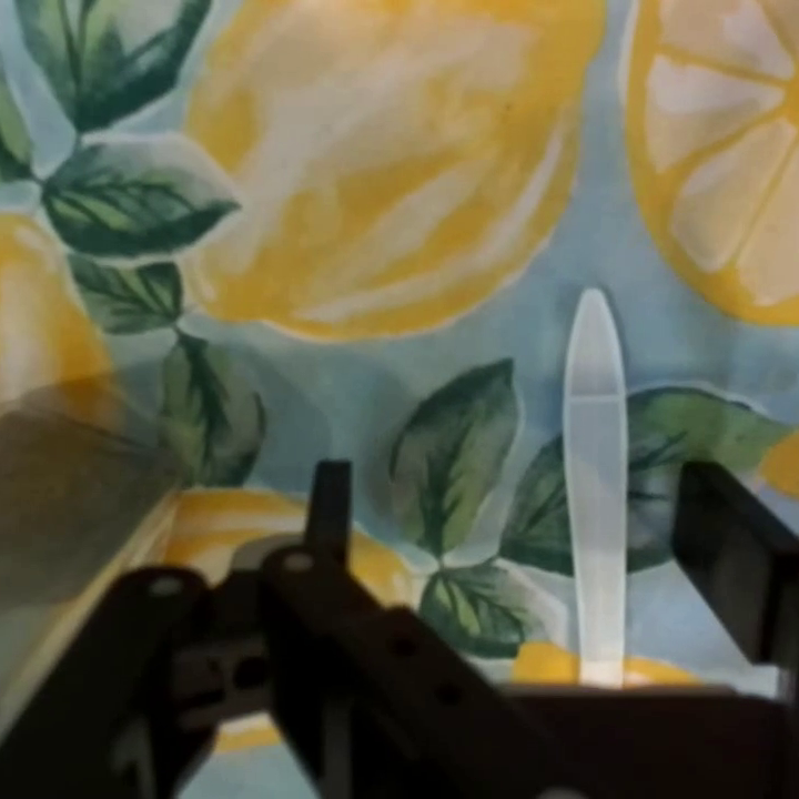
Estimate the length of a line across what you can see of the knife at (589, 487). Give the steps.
True size ≈ 1.2 cm
Endpoints: (566, 487), (627, 487)
Apparent size = 627 − 566 = 61 px
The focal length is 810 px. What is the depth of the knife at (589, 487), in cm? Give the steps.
Depth = focal length × true size ÷ apparent size = 810 × 1.2 ÷ 61 = 15.9 cm
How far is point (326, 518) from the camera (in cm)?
13.4
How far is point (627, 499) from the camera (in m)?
0.163
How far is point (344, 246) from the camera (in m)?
0.154
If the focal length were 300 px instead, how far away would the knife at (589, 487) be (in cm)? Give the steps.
Depth = focal length × true size ÷ apparent size = 300 × 1.2 ÷ 61 = 5.9 cm
